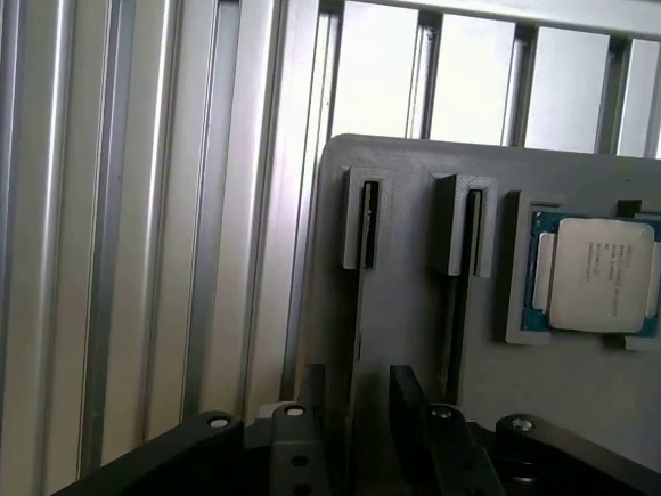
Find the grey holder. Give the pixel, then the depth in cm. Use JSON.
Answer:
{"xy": [414, 315], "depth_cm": 17.7}

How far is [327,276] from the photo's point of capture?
177 millimetres

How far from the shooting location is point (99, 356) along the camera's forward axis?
0.591 feet

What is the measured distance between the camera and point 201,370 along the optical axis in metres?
0.183

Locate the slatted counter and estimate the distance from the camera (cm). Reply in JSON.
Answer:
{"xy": [130, 224], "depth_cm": 17.6}

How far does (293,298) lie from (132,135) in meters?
0.091

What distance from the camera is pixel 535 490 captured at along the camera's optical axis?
97mm

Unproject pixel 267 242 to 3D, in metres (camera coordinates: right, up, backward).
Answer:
(-0.025, 0.002, -0.180)

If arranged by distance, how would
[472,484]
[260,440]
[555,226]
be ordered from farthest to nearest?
1. [555,226]
2. [260,440]
3. [472,484]

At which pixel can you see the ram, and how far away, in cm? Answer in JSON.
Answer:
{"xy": [357, 334], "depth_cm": 16.6}

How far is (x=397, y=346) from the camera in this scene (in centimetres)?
17.7

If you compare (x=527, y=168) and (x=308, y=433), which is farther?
(x=527, y=168)

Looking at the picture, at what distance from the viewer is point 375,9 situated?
7.00 inches

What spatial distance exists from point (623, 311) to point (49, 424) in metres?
0.229

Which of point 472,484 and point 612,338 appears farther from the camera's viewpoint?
point 612,338

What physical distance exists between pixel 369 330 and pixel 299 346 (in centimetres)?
3.0

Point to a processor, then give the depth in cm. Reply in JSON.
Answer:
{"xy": [593, 273], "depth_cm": 16.6}

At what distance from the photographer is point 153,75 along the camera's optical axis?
0.174 meters

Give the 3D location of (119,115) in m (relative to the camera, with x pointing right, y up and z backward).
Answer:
(-0.084, 0.053, -0.176)

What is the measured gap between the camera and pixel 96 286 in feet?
0.584

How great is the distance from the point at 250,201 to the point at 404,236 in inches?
2.46
